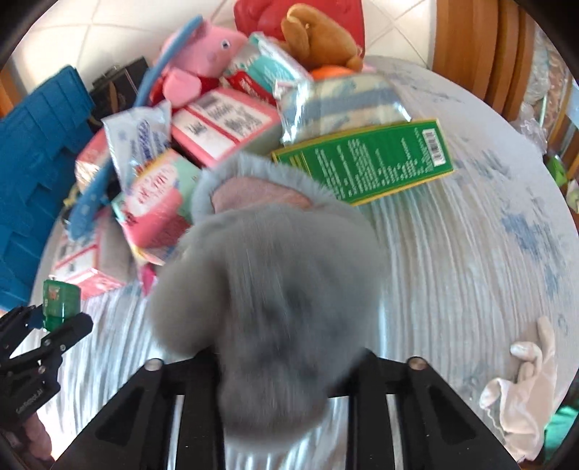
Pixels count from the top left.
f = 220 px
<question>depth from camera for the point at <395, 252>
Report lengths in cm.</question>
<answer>13.8 cm</answer>
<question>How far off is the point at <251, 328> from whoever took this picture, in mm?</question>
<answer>71 mm</answer>
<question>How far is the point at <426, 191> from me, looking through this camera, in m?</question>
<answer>0.161 m</answer>
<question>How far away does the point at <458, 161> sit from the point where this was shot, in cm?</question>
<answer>17.6 cm</answer>
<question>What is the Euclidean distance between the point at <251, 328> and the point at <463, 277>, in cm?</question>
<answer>14.4 cm</answer>
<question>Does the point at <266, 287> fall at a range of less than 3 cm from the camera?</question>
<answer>No</answer>
